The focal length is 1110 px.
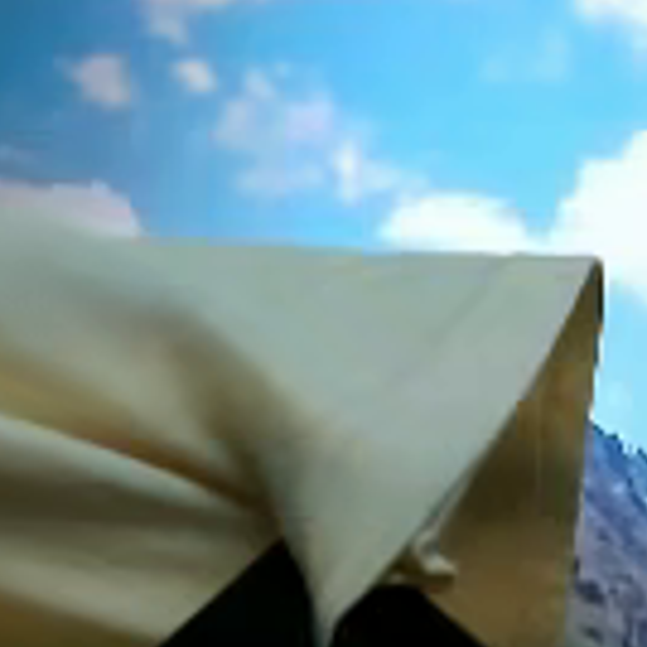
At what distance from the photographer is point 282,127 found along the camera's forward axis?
1.095ft

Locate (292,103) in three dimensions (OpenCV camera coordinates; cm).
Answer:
(-0.9, -6.4, 33.3)

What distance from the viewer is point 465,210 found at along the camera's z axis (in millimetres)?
317

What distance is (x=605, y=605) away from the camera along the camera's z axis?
30.1 centimetres

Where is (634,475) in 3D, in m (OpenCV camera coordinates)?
(0.085, 0.041, 0.301)

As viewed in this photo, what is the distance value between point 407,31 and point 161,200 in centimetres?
8.9

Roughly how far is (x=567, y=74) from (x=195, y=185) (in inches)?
4.43

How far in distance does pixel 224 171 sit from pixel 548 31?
0.101m

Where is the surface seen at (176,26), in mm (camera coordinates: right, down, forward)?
(-45, -89, 343)

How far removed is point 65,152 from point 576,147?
157 mm

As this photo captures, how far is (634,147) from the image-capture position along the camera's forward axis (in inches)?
12.01

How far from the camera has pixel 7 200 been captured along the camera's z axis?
14.11 inches

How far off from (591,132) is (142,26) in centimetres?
13.8

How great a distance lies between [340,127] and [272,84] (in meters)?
0.025

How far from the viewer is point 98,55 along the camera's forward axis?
0.349 meters

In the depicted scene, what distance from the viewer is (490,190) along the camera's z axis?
0.317 m

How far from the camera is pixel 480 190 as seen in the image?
1.041 ft

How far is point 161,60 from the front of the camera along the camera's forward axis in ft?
1.128
